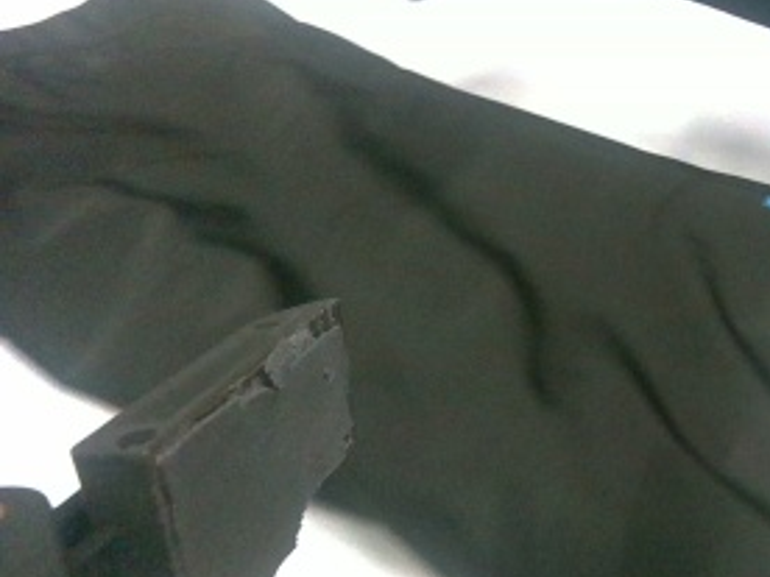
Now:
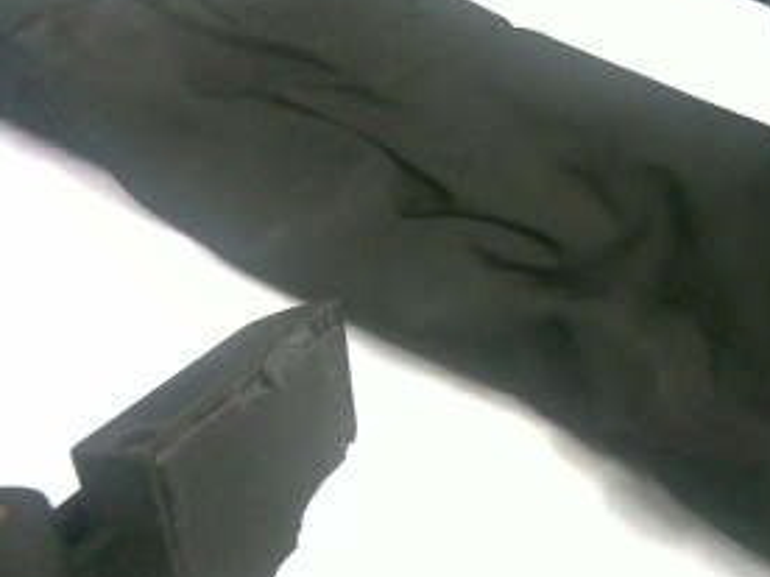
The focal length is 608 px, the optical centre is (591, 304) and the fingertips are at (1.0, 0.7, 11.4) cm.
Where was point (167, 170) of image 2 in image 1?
out of view
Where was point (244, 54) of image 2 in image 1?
[83, 137]
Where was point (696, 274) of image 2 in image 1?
[566, 355]
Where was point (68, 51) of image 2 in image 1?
out of view
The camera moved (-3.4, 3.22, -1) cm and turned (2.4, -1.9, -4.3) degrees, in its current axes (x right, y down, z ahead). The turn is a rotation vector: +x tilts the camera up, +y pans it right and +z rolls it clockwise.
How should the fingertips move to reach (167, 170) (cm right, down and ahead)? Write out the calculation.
Match in image 1: out of view, so can't triangulate
Depth by eye ~ 18.5 cm
Right of the camera ~ -13.1 cm
Down from the camera ~ -4.1 cm
From the fingertips = (right, down, depth) - fingertips = (-13.1, -4.1, 18.5) - (1.0, 0.7, 11.4) = (-14.1, -4.8, 7.1) cm
Is that point where the fingertips would close? no
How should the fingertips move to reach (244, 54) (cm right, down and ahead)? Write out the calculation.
Match in image 1: (83, 137)
Lens distortion: small
Corrected for the turn = (83, 137) rotated by (-2.4, 1.9, 4.3) degrees = (134, 133)
Parallax in x = 134 - 244 = -110 px
Pixels from centre = 134 - 591 = -457 px
Depth = (focal length * move right - pixels from centre * move ahead) / parallax = (608 * (-3.4) - (-457) * (-1)) / (-110) = (-2067.2 - 457) / (-110) = -2524.2 / (-110) = 22.9 cm
Right of the camera ~ -13.2 cm
Down from the camera ~ -9.6 cm
From the fingertips = (right, down, depth) - fingertips = (-13.2, -9.6, 22.9) - (1.0, 0.7, 11.4) = (-14.2, -10.3, 11.5) cm
Is that point where the fingertips would close? no
